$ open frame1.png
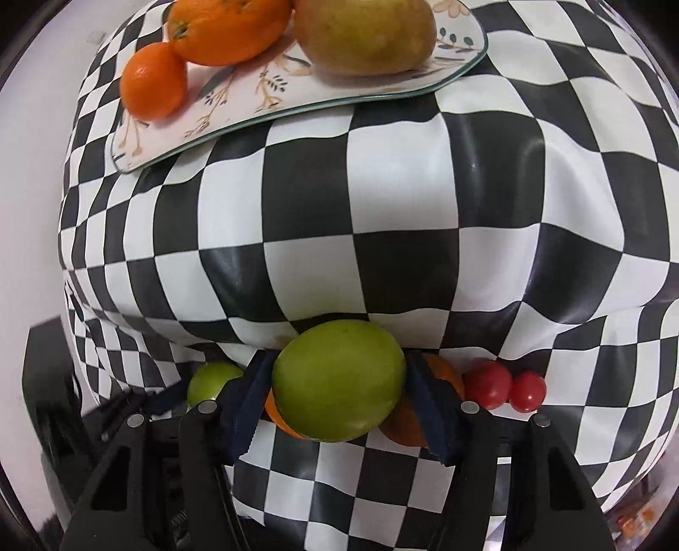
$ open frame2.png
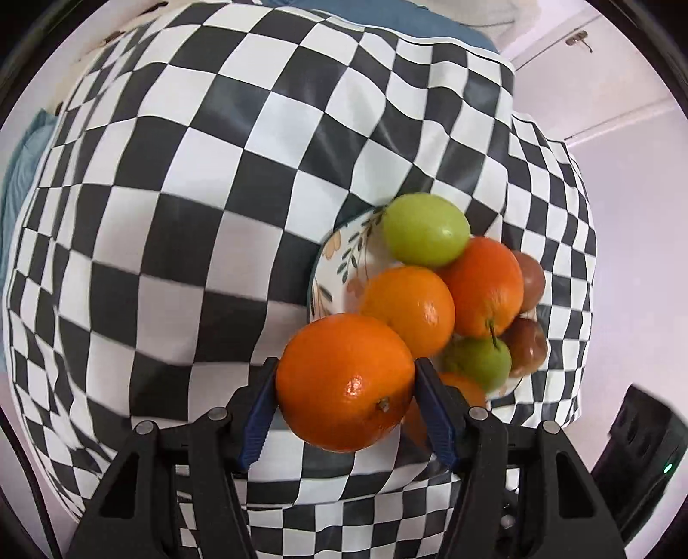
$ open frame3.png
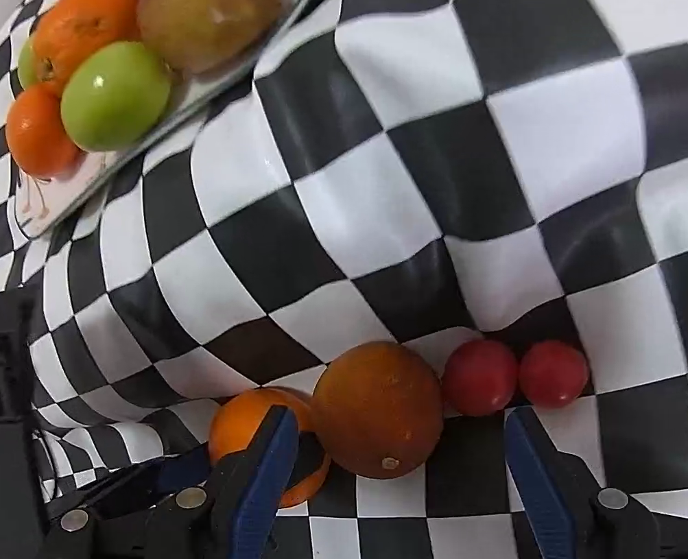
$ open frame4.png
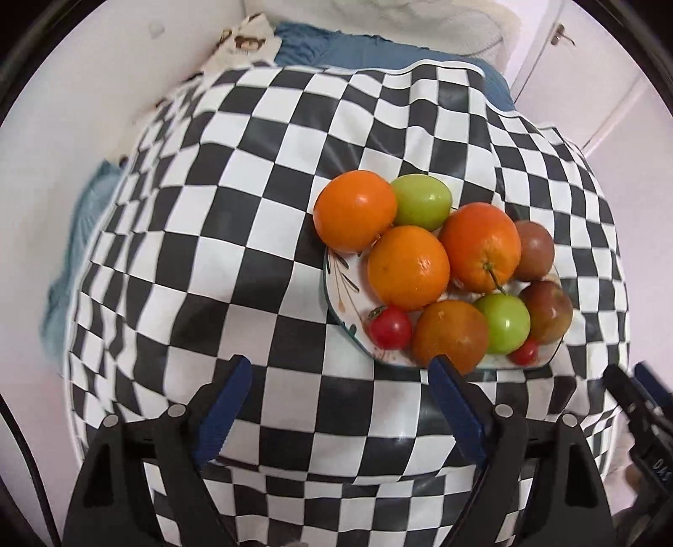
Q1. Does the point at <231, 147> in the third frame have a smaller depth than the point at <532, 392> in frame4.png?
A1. Yes

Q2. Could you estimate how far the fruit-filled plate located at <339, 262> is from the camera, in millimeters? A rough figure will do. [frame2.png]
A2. 172

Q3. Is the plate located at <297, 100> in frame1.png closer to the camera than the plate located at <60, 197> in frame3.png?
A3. Yes

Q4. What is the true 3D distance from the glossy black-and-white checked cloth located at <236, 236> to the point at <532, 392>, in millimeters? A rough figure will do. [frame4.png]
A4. 285

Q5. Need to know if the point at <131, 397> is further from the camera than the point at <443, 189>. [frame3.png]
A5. Yes

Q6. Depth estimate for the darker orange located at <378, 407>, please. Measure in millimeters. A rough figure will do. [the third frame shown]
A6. 145

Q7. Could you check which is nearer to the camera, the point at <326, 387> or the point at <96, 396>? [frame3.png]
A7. point at <326, 387>

